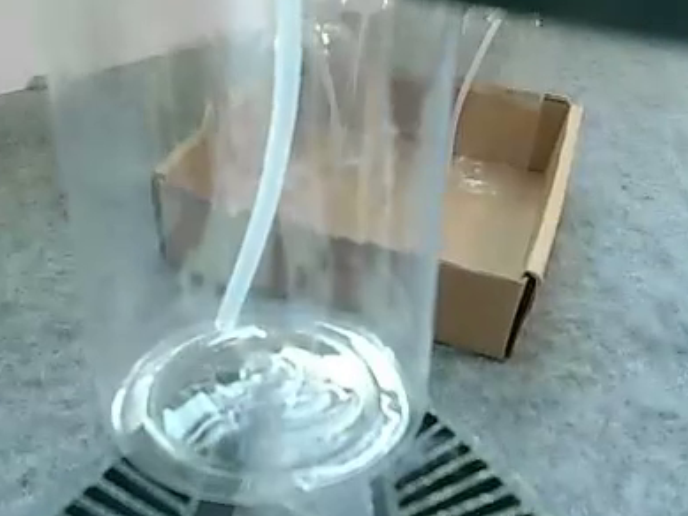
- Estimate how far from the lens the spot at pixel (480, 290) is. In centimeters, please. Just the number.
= 29.3
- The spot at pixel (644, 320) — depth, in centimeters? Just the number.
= 35.2
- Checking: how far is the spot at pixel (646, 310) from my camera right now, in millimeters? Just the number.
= 360
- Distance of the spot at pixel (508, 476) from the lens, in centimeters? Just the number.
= 10.4
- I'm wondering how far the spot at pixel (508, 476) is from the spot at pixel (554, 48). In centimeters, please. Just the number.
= 58.1
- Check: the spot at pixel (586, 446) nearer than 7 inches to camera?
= no
